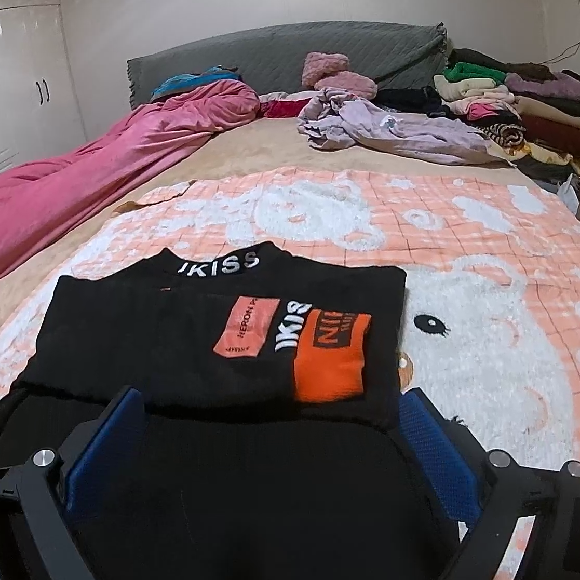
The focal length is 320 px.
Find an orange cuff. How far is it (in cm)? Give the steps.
Position in the image: (331, 341)
Edge pixels: (296, 354), (364, 361)
Apparent span = √((364 − 296)² + (361 − 354)²) = 68 px
Physical span ≈ 5.1 cm
Depth = focal length × physical span / apparent span = 320 × 5.1 / 68 = 24.0 cm
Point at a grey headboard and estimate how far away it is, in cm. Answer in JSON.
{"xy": [400, 55], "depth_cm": 137.2}
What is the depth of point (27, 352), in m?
0.304
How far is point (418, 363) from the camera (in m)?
0.242
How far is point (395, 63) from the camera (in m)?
1.403
